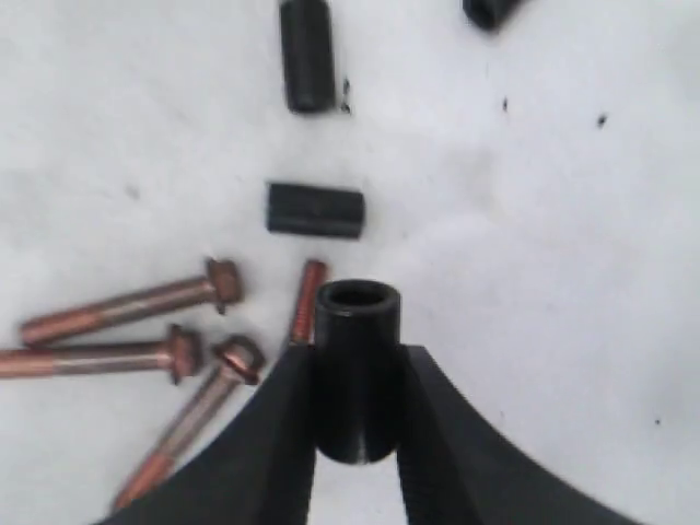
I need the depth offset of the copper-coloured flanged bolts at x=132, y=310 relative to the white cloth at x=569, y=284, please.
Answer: -33 mm
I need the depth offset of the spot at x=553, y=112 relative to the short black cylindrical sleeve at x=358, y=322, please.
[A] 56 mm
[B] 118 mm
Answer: [B] 118 mm
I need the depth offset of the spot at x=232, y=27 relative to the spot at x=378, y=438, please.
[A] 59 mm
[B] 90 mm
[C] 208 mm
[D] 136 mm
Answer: [B] 90 mm
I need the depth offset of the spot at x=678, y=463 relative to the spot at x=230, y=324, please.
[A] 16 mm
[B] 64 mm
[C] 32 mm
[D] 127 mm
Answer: [C] 32 mm
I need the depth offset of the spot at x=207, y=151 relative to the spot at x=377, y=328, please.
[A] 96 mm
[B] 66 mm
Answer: [A] 96 mm
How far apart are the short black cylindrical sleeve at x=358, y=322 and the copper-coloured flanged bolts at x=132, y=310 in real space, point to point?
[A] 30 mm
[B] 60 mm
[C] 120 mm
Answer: [C] 120 mm
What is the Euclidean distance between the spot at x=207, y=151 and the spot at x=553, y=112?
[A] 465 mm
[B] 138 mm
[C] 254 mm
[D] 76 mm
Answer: [B] 138 mm
